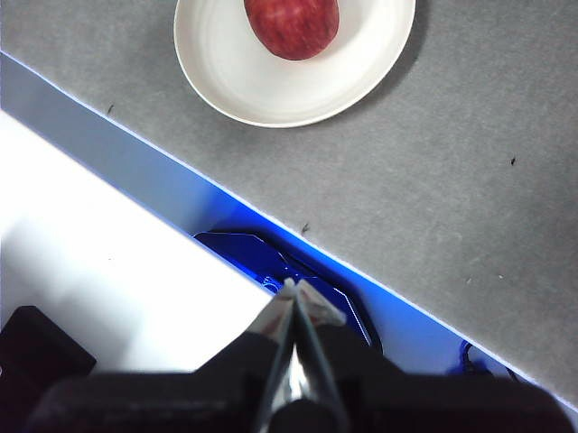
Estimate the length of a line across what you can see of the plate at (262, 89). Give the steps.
Actual size ≈ 18.3 cm
Edges: (181, 63), (393, 63)
Size in the image = 393 - 181 = 212 px
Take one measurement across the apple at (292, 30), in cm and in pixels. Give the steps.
Actual size ≈ 6.5 cm
Edges: (253, 30), (337, 30)
Size in the image = 337 - 253 = 84 px
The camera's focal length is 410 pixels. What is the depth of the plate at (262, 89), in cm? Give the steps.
Depth = focal length · actual size / size in the image = 410 · 18.3 / 212 = 35.4 cm
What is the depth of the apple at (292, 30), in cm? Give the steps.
Depth = focal length · actual size / size in the image = 410 · 6.5 / 84 = 31.7 cm
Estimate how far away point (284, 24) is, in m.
0.298
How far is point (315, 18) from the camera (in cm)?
29.7
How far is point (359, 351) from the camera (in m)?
0.089
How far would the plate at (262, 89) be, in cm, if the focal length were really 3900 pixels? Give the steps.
Depth = focal length · actual size / size in the image = 3900 · 18.3 / 212 = 336.7 cm
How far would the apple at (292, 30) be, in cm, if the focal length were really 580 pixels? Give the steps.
Depth = focal length · actual size / size in the image = 580 · 6.5 / 84 = 44.9 cm
